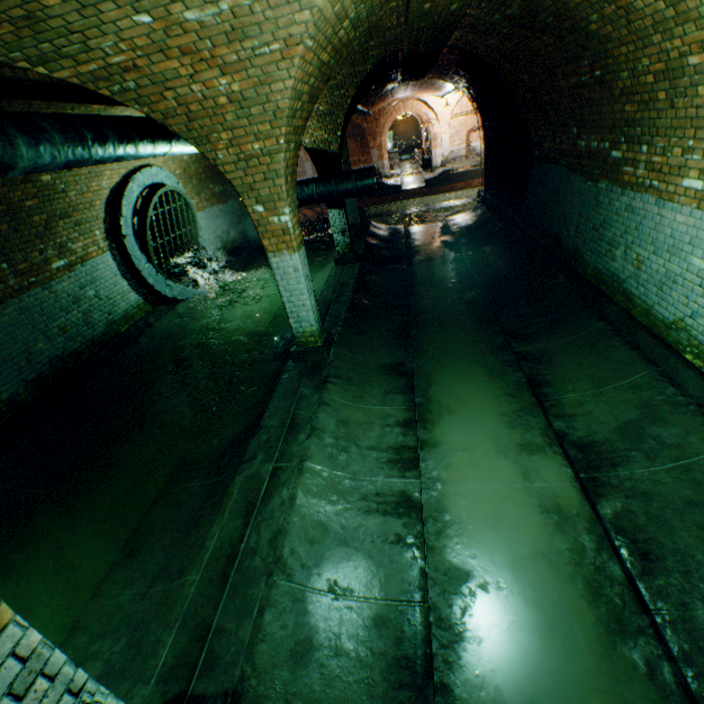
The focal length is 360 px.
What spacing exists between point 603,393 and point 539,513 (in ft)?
6.47

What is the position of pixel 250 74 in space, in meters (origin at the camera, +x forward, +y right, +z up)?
(3.53, -1.01, 2.74)

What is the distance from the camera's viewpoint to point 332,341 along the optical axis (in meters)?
6.40

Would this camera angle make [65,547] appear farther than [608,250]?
No

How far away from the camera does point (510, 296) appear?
295 inches

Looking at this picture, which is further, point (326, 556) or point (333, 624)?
point (326, 556)

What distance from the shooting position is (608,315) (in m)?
5.50

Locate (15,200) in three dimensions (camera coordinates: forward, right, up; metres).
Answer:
(5.94, -5.59, 2.51)

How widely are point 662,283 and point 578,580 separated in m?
3.59

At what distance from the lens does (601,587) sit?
119 inches

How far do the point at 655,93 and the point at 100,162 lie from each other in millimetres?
7000

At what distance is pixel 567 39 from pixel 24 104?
7507 millimetres

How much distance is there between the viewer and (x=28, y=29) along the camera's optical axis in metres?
2.86

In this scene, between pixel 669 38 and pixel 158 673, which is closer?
pixel 158 673

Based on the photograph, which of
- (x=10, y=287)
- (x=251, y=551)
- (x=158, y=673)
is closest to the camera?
(x=158, y=673)

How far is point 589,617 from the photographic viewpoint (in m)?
2.88

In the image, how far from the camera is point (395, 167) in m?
35.5

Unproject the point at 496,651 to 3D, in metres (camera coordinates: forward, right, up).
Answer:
(2.80, 1.12, -2.32)

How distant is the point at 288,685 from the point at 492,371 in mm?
4622

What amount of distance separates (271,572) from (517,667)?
2.03 metres

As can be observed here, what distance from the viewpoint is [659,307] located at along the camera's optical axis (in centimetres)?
450

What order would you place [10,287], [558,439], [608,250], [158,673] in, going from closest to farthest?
1. [158,673]
2. [558,439]
3. [608,250]
4. [10,287]

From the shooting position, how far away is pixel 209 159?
173 inches
